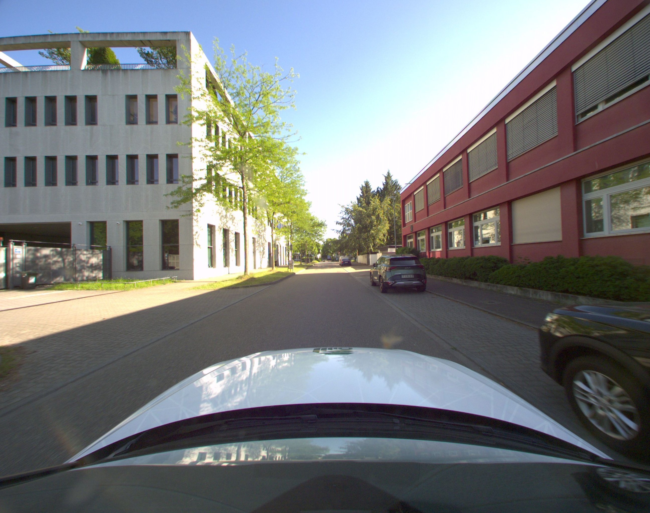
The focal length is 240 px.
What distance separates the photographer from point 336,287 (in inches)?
480

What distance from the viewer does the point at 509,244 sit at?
1096 centimetres

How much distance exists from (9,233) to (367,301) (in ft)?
114

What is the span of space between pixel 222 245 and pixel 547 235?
23.1 meters

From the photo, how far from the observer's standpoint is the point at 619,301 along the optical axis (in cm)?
227

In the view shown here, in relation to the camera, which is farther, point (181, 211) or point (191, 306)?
point (181, 211)

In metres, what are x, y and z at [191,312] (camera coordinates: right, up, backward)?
(-4.09, -1.68, -7.19)

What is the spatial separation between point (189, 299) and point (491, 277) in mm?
12106

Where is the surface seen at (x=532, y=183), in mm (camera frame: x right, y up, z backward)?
(7853, 2744, -9418)

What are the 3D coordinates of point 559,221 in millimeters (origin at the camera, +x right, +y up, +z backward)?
(8255, 1179, -8726)

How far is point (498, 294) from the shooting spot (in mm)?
8413

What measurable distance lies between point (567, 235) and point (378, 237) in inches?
1177

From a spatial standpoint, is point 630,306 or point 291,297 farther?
point 291,297

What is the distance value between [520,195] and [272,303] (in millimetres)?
10796

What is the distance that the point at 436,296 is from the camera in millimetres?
8942

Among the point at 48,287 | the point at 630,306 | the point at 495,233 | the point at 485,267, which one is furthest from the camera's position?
the point at 48,287

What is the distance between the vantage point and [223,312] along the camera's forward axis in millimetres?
7111

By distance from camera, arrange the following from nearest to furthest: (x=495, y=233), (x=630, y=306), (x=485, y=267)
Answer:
1. (x=630, y=306)
2. (x=485, y=267)
3. (x=495, y=233)

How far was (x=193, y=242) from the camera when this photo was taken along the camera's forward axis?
18342 mm

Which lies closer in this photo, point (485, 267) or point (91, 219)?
point (485, 267)

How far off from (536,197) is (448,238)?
7318mm

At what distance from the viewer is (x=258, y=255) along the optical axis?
34876mm

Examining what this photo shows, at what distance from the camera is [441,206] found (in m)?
17.4
